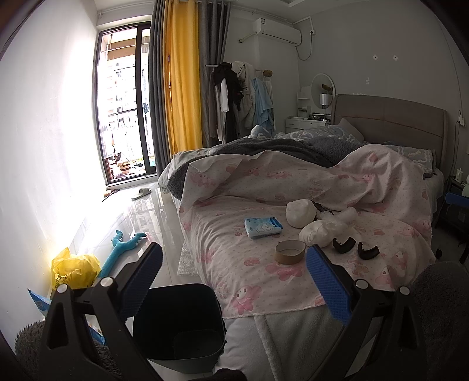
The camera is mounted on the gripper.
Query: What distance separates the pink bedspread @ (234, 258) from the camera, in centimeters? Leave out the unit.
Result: 32.5
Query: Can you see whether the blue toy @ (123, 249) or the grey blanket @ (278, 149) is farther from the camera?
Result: blue toy
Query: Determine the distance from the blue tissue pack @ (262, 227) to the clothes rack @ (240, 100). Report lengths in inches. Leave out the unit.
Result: 77.7
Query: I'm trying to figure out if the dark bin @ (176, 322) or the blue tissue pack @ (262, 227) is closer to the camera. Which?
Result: blue tissue pack
